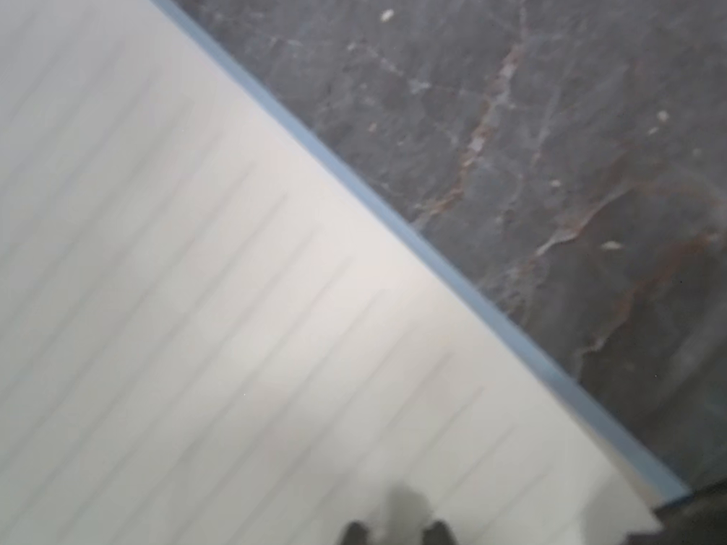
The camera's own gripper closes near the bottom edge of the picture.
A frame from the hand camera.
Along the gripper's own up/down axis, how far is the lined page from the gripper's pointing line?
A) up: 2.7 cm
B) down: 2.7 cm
A) up: 2.7 cm
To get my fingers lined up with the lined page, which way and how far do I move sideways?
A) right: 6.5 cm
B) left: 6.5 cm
B) left: 6.5 cm
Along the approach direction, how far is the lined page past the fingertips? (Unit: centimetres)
2.0 cm
